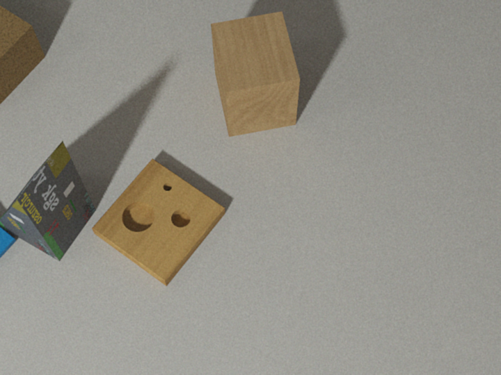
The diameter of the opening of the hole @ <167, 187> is 0.6cm.
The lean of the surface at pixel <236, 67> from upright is 90°.
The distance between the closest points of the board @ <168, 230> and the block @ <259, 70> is 4.7cm.
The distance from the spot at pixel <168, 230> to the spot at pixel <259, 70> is 11.8cm.
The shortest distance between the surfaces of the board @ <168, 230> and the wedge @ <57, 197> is 0.9cm.
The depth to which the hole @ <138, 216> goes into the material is 0.8cm.
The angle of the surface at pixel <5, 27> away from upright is 90°.
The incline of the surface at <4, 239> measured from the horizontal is 12°.
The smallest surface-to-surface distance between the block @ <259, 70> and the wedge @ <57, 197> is 10.4cm.
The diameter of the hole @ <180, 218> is 1.3cm.
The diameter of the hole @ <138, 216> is 2.1cm.
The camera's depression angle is 66°.
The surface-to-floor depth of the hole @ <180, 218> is 0.9cm.
